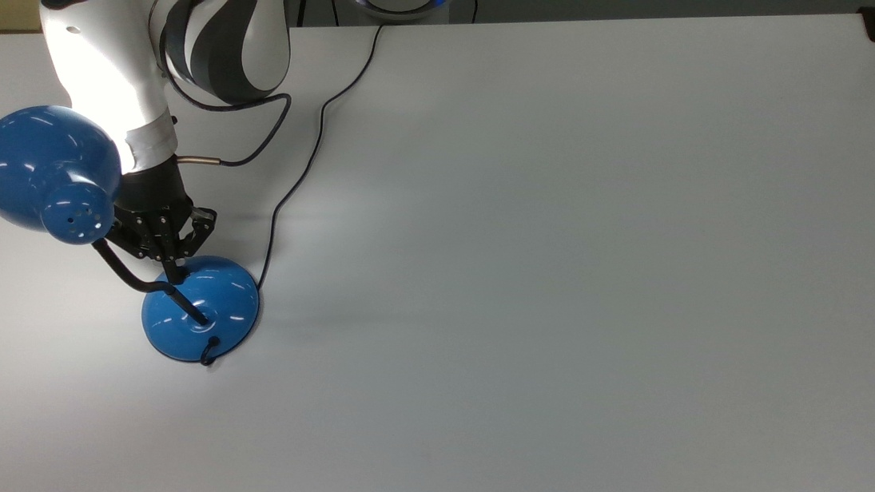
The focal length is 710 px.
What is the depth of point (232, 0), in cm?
64.7
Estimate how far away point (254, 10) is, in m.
0.651
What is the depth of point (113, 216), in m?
0.782
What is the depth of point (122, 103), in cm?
66.1
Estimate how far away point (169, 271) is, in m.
0.843
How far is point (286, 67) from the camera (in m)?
0.702
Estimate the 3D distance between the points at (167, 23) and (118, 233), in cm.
25.3
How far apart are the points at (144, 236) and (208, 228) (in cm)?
7.1
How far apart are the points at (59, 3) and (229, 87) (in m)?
0.148
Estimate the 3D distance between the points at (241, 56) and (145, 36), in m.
0.091
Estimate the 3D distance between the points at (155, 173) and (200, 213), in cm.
8.3
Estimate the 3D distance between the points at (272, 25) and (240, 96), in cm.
7.2
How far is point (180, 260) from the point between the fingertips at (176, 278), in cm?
3.5
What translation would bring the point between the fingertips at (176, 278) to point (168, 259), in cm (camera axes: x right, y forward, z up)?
0.1, -2.7, 2.2
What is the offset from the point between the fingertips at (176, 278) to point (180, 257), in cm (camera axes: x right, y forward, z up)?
1.7, -3.0, 2.4
